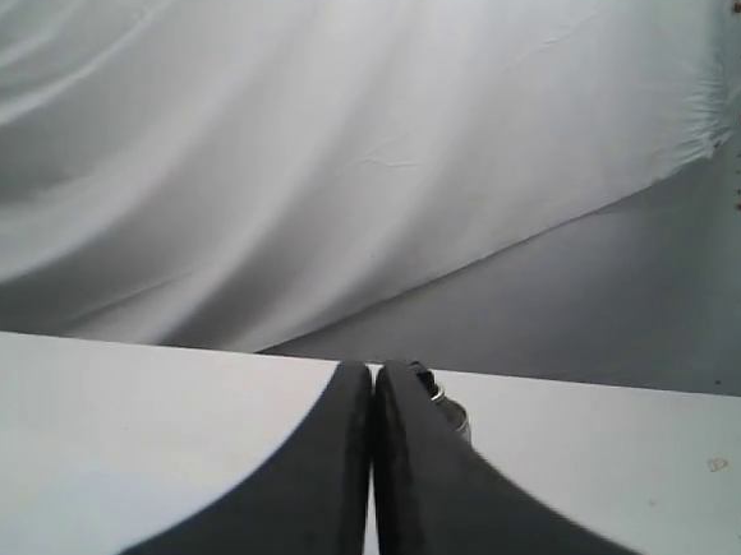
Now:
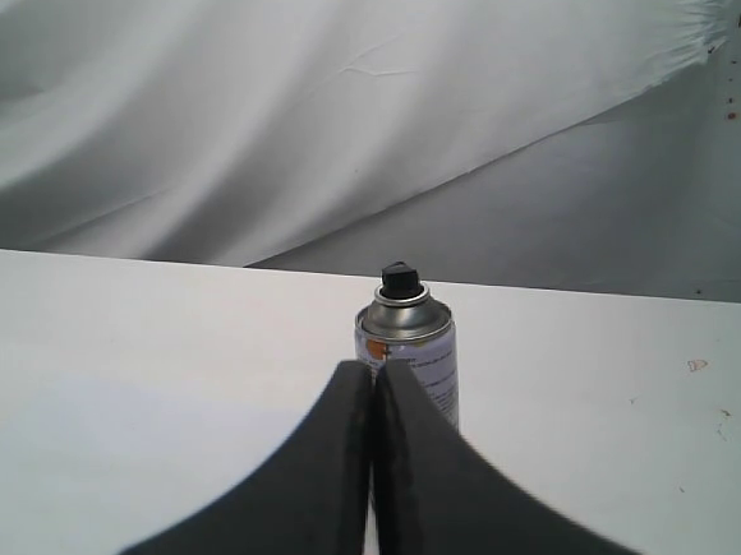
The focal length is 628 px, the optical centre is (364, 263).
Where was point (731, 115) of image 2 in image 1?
[740, 206]
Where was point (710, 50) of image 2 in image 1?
[716, 145]
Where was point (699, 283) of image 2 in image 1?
[719, 373]
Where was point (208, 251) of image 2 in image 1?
[223, 337]
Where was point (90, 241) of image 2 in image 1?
[110, 324]
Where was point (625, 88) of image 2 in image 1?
[634, 180]
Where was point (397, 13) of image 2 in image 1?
[411, 110]
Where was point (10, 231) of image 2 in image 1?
[33, 312]
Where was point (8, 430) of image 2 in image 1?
[17, 523]
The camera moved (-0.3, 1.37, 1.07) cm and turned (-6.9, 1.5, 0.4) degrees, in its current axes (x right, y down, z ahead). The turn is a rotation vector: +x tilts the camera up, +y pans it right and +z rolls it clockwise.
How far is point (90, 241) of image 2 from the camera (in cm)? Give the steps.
Same point in image 1: (110, 324)
Lens distortion: small
Corrected for the turn = (110, 324) rotated by (6.9, -1.5, -0.4) degrees = (92, 250)
Parallax in y = 250 - 241 = 9 px, too small to triangulate
Depth by eye ≈ 119.1 cm
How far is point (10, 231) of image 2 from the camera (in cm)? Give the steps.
Same point in image 1: (33, 312)
Lens distortion: small
Corrected for the turn = (33, 312) rotated by (6.9, -1.5, -0.4) degrees = (13, 239)
Parallax in y = 239 - 231 = 8 px, too small to triangulate
Depth by eye ≈ 121.9 cm
